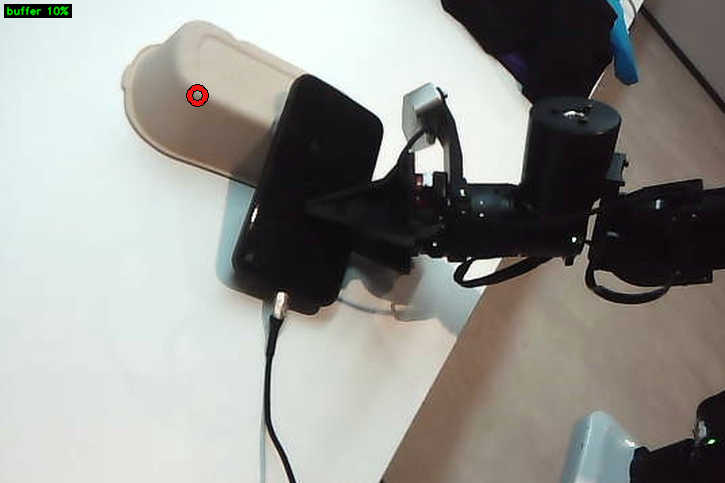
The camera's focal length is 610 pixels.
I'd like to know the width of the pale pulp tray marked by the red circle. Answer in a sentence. Side to side, the width of the pale pulp tray marked by the red circle is about 0.115 m.
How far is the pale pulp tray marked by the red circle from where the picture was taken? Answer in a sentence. From where the picture was taken, the pale pulp tray marked by the red circle is about 0.419 m away.
